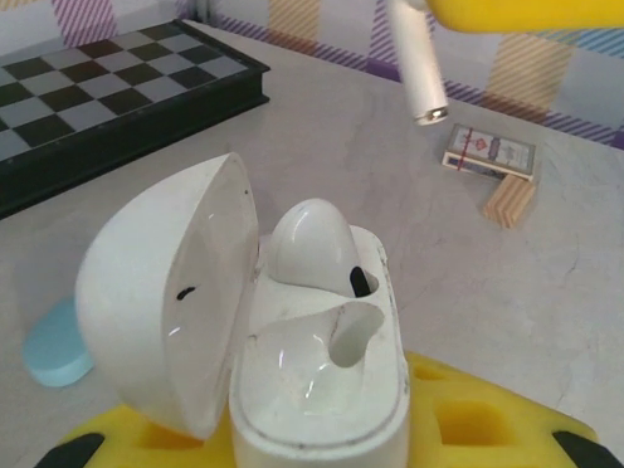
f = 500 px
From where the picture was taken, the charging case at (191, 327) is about 2.1in away.
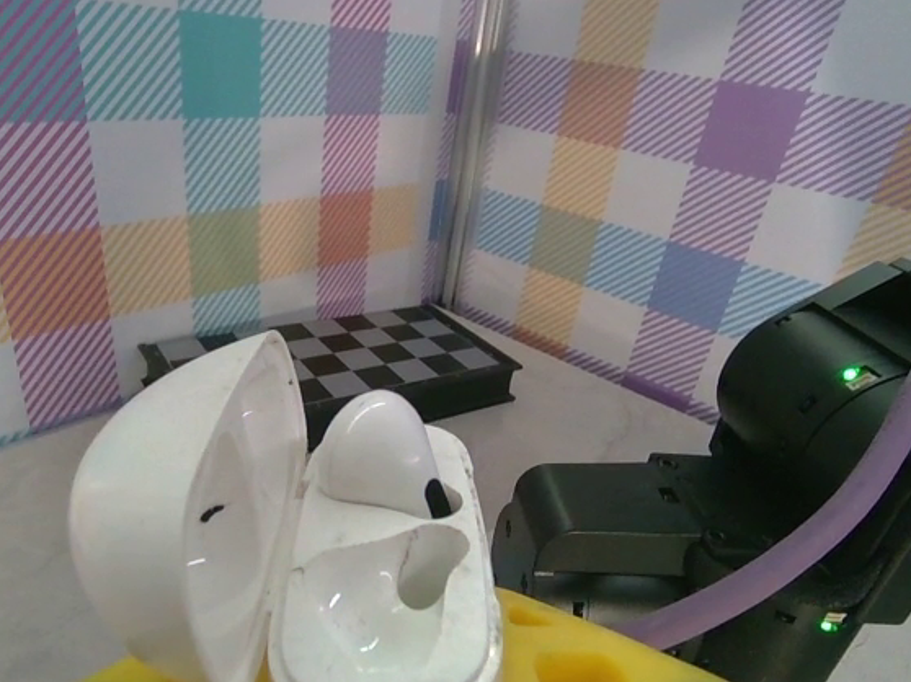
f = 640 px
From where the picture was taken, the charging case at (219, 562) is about 2.2in away.
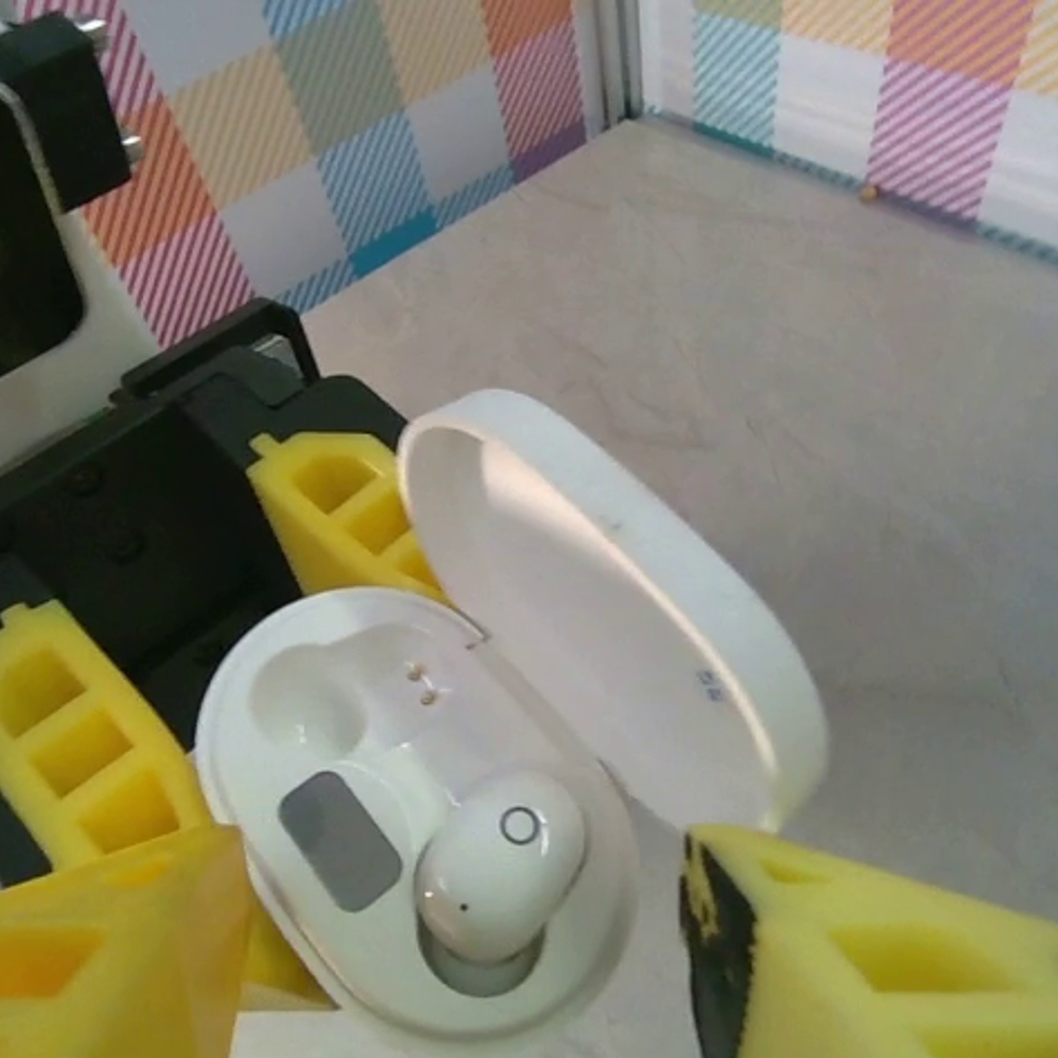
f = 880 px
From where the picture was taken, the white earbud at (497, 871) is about 3.6in away.
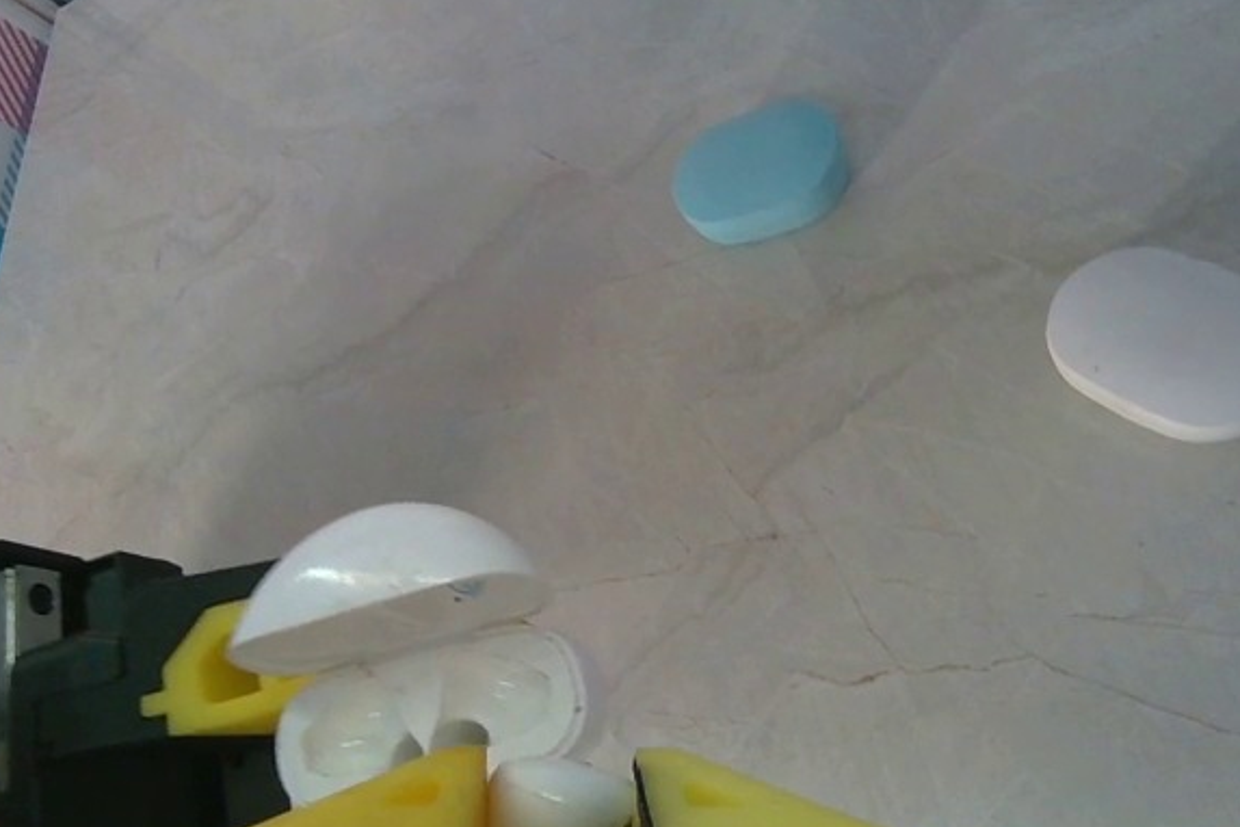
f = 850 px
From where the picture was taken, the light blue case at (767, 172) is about 11.4in away.
